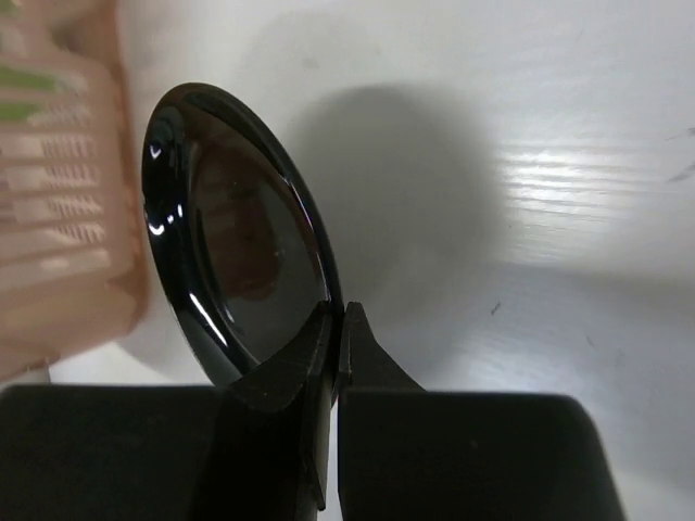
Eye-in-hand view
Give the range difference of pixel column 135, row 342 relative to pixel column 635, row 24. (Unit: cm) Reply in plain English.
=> By about 30.8 cm.
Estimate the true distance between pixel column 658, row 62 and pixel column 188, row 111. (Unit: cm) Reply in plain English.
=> It's about 16.5 cm.
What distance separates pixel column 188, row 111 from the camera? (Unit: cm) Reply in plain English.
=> Looks like 17.1 cm.
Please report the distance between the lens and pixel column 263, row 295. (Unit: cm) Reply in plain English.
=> Pixel column 263, row 295 sits about 19.7 cm away.
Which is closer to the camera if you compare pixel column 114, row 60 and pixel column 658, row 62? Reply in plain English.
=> Pretty sure it's pixel column 658, row 62.
